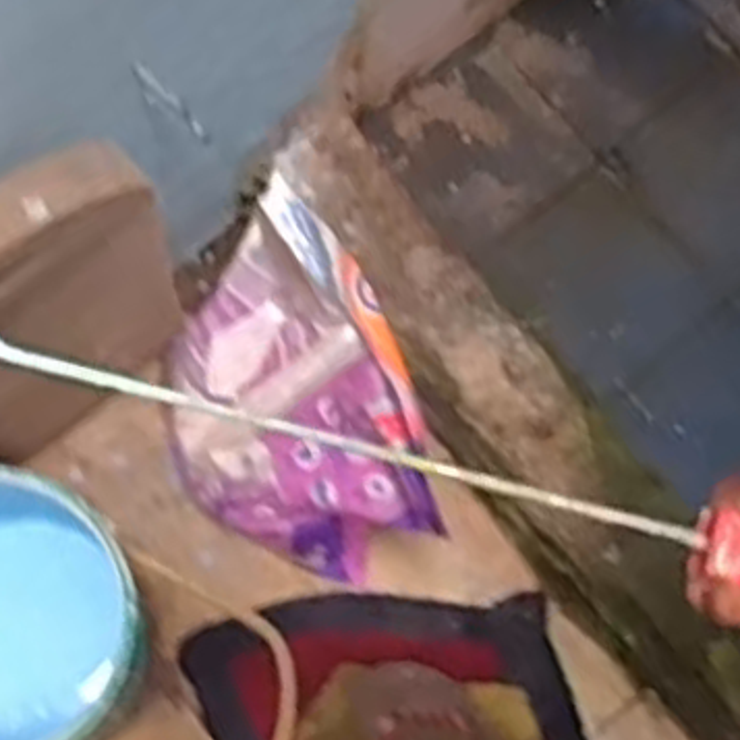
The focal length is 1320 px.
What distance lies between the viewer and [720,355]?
1415 mm

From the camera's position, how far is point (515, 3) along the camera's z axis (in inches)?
56.85

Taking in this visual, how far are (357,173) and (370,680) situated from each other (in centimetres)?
50.5

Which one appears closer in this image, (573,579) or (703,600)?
(703,600)

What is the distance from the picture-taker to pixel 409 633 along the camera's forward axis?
1.359 m

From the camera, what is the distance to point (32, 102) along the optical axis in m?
0.891

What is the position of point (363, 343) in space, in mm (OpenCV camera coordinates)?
(-6, -22, 1098)

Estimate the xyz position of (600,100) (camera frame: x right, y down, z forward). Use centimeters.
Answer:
(24.9, -29.2, 145.8)

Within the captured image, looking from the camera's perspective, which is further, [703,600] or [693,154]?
[693,154]

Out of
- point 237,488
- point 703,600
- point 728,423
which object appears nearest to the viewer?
point 703,600

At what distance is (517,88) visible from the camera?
1453 millimetres

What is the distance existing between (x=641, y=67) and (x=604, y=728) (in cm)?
71.4

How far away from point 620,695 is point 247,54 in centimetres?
74.4

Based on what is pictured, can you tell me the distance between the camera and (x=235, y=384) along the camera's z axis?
4.002 ft

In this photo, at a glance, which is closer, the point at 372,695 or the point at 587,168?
the point at 372,695

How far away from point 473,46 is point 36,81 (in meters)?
0.686

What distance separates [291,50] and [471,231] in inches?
14.00

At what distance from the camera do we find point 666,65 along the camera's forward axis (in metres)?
1.491

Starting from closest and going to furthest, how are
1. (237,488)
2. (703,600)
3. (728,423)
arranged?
1. (703,600)
2. (237,488)
3. (728,423)

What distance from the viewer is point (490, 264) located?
142.9cm

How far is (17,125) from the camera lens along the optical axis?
899mm

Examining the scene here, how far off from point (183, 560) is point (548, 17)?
71.1 cm

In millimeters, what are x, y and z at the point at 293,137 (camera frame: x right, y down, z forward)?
(-75, -226, 1288)
